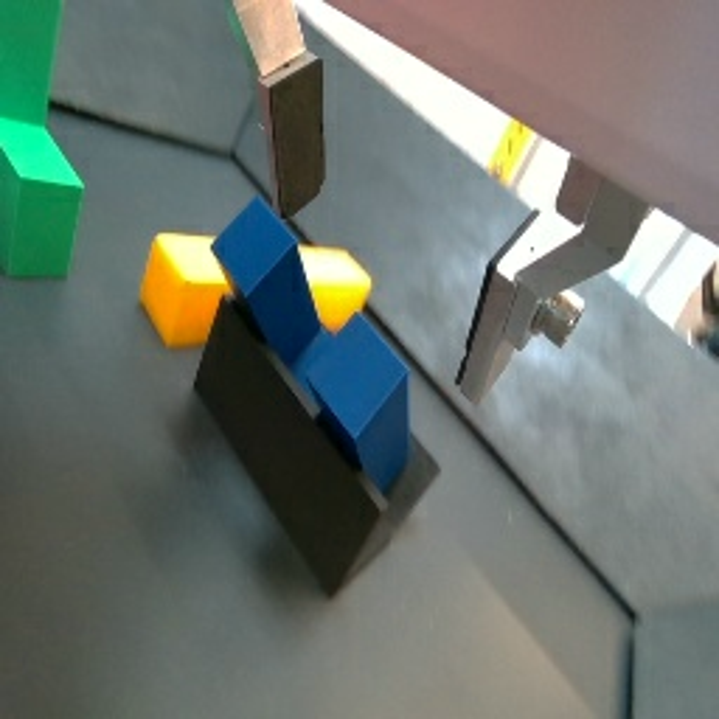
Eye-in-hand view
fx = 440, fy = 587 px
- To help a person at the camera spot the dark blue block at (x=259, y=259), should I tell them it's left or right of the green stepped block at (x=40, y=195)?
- right
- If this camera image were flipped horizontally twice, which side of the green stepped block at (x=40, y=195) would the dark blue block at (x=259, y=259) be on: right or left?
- right
